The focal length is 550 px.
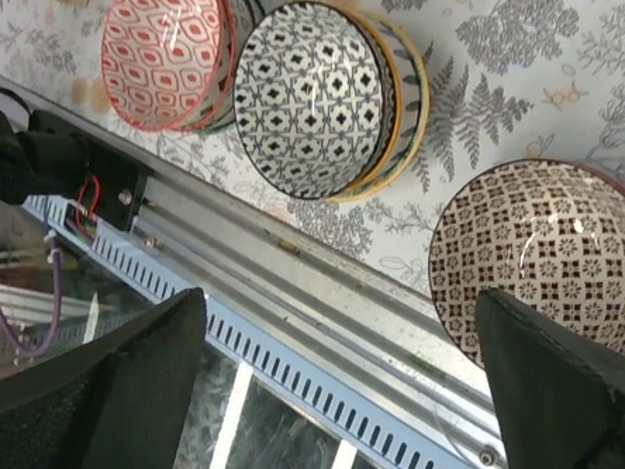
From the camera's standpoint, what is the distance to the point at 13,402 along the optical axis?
0.068m

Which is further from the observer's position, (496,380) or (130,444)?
(496,380)

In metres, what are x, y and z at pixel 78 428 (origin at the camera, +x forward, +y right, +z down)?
(0.077, -0.032, 0.026)

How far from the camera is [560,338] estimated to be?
96mm

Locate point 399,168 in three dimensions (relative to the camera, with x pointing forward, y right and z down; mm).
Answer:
(329, 52, -40)

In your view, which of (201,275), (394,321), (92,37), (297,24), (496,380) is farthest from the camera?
(92,37)

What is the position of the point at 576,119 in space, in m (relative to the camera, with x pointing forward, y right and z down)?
(0.321, 0.160, -0.070)

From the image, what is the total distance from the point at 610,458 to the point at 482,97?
0.317 meters

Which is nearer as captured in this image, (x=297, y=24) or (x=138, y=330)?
(x=138, y=330)

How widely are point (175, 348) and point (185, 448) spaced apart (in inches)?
17.79

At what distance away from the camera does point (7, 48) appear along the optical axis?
0.675 meters

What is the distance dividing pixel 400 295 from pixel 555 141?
14.8 centimetres

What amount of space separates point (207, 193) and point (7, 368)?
0.412 meters

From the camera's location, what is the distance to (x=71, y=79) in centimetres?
60.5

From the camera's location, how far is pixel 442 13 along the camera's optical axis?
365 mm

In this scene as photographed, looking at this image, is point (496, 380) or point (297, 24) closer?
point (496, 380)

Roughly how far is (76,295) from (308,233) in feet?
1.040

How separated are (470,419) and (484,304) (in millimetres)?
268

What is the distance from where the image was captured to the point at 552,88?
328 mm

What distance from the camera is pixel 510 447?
0.368ft

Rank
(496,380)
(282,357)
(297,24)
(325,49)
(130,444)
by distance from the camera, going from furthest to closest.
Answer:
1. (282,357)
2. (325,49)
3. (297,24)
4. (496,380)
5. (130,444)

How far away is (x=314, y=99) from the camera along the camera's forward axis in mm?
375

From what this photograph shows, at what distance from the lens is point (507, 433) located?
0.375 ft
